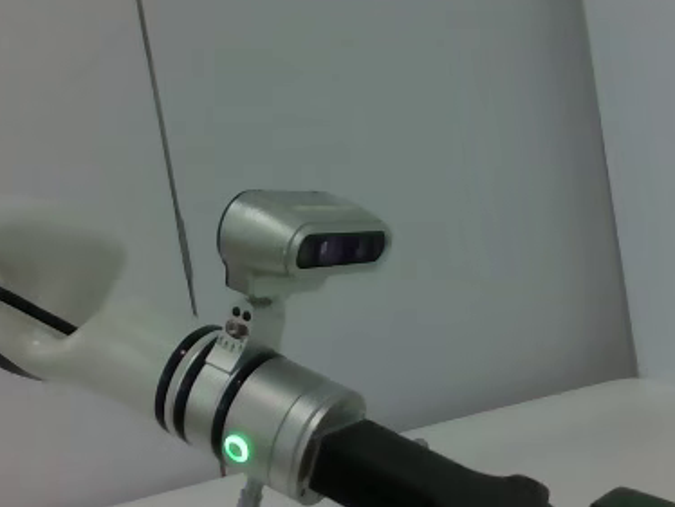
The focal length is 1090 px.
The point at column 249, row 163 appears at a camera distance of 85.1cm.
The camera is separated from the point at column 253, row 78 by 84.3cm.
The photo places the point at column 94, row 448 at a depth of 84.5cm.
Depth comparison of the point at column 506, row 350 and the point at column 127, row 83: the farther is the point at column 506, row 350.
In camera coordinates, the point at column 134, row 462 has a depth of 85.7cm.
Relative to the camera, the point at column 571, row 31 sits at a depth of 94.3cm.
